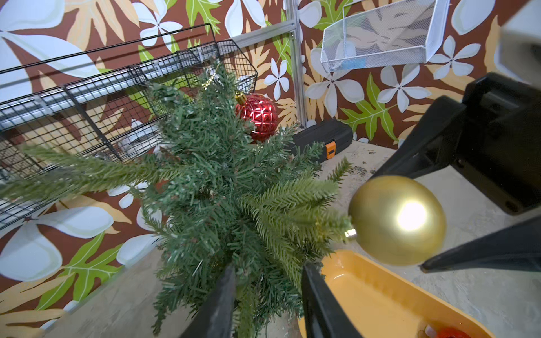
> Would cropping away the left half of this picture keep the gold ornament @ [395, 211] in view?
yes
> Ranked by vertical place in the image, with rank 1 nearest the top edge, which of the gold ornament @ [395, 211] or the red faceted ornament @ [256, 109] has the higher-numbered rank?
the gold ornament
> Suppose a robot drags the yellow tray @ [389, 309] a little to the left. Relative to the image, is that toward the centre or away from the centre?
toward the centre
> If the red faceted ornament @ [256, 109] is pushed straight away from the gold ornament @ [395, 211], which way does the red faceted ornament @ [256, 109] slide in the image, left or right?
left
